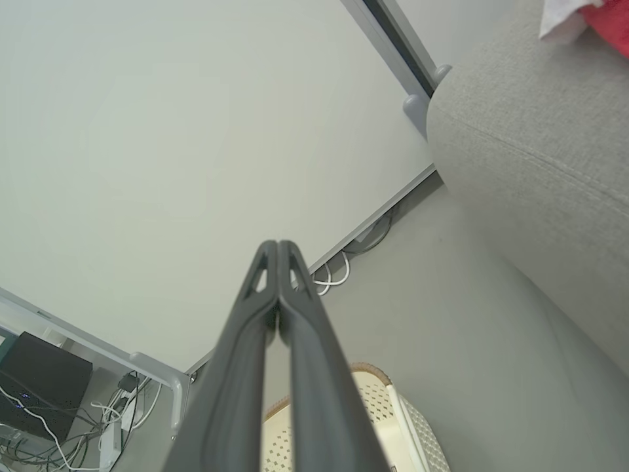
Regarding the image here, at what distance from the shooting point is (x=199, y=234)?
723 millimetres

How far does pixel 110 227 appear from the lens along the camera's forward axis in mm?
666

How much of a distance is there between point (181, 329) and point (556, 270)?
2.755 feet

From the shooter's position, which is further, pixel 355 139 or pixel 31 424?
pixel 31 424

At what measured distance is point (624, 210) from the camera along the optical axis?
0.198 metres

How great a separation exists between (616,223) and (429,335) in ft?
1.464

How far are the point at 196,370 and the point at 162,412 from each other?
0.285 m

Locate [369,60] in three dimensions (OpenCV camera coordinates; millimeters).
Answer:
(104, -338, 622)

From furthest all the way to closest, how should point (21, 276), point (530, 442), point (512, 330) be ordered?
1. point (21, 276)
2. point (512, 330)
3. point (530, 442)

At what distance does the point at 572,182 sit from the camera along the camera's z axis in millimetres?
230

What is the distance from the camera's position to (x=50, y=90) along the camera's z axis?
518 millimetres

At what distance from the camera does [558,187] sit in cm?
24.0

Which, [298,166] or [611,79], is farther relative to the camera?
[298,166]

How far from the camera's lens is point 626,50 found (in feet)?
0.666

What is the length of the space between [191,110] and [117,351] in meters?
0.698

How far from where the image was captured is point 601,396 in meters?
0.407

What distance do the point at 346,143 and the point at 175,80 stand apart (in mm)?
361

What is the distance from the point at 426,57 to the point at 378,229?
411 millimetres

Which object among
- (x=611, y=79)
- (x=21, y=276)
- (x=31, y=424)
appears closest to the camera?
(x=611, y=79)

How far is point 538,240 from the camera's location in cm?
28.5

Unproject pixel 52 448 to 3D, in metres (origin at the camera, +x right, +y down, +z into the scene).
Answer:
(-1.251, 1.021, 1.354)

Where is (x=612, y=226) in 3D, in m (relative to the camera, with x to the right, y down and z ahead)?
(0.180, -0.006, 0.205)

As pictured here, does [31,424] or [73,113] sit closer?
[73,113]
